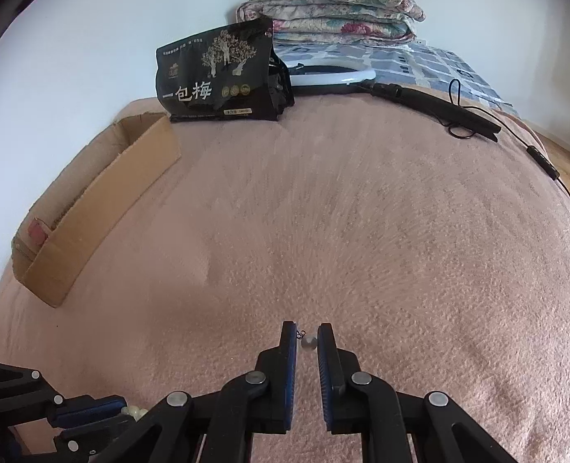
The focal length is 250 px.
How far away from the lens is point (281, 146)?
27.9 centimetres

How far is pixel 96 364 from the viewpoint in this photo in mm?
145

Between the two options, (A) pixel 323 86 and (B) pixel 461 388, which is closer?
(B) pixel 461 388

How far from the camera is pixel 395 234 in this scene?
18.0cm

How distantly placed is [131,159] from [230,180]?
118 mm

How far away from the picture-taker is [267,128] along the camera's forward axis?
315 millimetres

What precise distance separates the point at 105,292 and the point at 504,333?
13.02 inches

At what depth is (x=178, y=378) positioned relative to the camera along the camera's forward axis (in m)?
0.136

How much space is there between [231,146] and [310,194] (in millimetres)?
139

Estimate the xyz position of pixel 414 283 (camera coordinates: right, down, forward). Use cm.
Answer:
(8.8, 3.4, 15.3)

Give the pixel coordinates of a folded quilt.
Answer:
[333,14]

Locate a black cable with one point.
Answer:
(541, 162)

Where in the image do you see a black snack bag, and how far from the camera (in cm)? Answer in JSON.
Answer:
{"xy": [218, 79], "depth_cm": 32.1}

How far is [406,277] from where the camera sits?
157 mm

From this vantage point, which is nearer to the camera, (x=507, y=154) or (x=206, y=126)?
(x=507, y=154)

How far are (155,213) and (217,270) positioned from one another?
4.51 inches

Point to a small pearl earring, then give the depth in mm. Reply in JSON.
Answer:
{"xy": [309, 342], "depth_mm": 140}

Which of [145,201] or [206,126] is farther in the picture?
[206,126]

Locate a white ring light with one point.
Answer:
(329,77)

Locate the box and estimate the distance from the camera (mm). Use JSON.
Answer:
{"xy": [94, 206], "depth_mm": 209}

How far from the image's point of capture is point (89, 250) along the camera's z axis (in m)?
0.219

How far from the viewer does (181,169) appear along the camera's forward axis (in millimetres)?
285

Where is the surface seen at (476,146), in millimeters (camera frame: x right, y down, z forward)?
(249, -124, 252)
